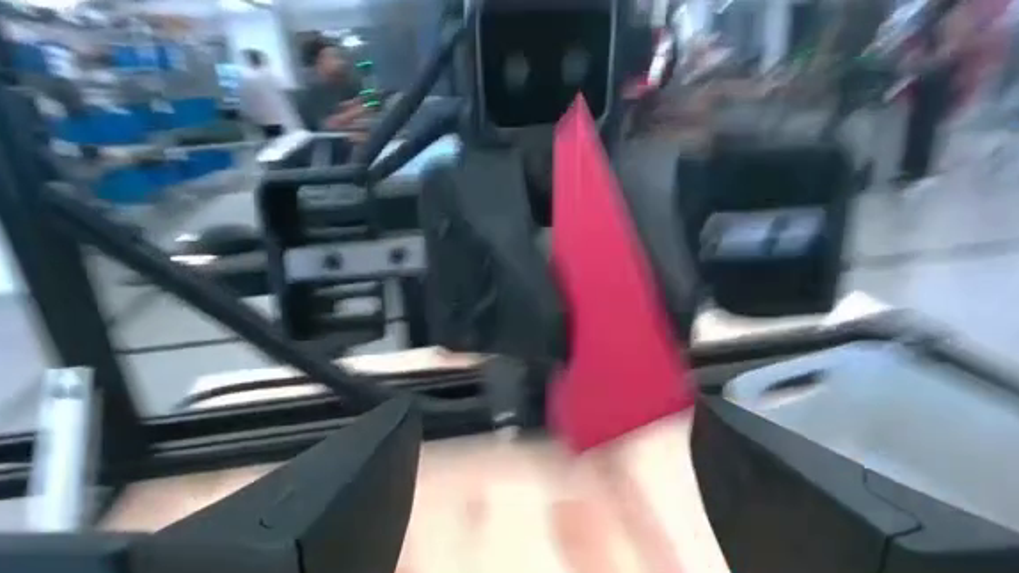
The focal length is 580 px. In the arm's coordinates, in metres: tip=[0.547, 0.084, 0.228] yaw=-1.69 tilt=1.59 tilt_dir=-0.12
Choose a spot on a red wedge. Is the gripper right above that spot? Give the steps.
Red wedge: pixel (611, 304)
Spot straight below the gripper: (558, 420)
Gap right in the image ≈ 0.012 m
Gap up in the image ≈ 0.007 m
Image right, in the arm's axes = (cos(yaw), sin(yaw)) = (cos(-1.69), sin(-1.69)) = (-0.119, -0.993)
Image up, in the arm's axes = (-sin(yaw), cos(yaw)) = (0.993, -0.119)
Move = gap right × image right + gap up × image up = 0.012 × (-0.119, -0.993) + 0.007 × (0.993, -0.119) = (0.006, -0.013) m
Target = tip + move = (0.547, 0.084) + (0.006, -0.013) = (0.553, 0.071) m
Distance to move = √(0.006² + (-0.013)²) = 0.014 m
Lined up (within 0.02 m)? 0.014 < 0.02, so yes
